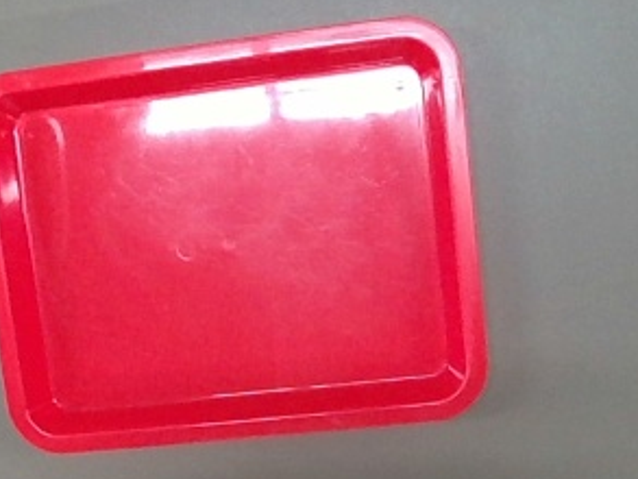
(1) Depth reading at the red tray at (229, 238)? Roughly is fine. Reply in plain English.
Solution: Looking through the camera, the red tray at (229, 238) is about 59 cm away.
(2) Report the depth value at pixel (179, 240). Roughly is fine. Reply in plain English.
Solution: Along the camera's viewing axis, pixel (179, 240) is 59 cm out.
(3) the depth at pixel (27, 234)? Roughly is fine. Reply in plain English.
Solution: The photo places pixel (27, 234) at a depth of 59 cm.
(4) If you stretched a string from the red tray at (229, 238) straight to pixel (9, 453), how long would it be? Roughly is fine. Reply in plain English.
Solution: Straight-line distance, the red tray at (229, 238) to pixel (9, 453): 23 cm.
(5) Pixel (9, 453) — depth? Roughly is fine. Reply in plain English.
Solution: From where the picture was taken, pixel (9, 453) is about 61 cm away.
(6) Camera-to-pixel (166, 360) range? Roughly is fine. Reply in plain English.
Solution: Seen from the camera, pixel (166, 360) lies at a depth of 60 cm.
(7) For the log: distance between pixel (133, 9) and pixel (260, 340)? Roughly is fine. Reply in plain English.
Solution: In the real scene, pixel (133, 9) and pixel (260, 340) are separated by 25 cm, point to point.
